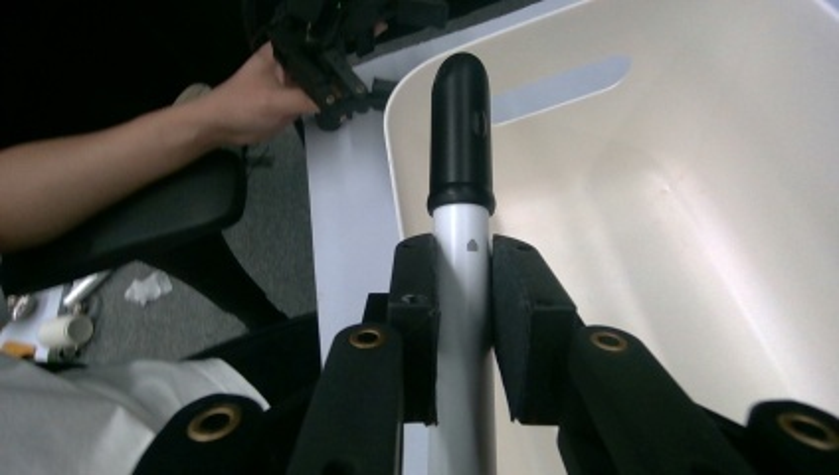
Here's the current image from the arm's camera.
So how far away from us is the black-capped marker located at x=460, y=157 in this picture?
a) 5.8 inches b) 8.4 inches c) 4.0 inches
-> c
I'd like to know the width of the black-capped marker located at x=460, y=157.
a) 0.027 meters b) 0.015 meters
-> b
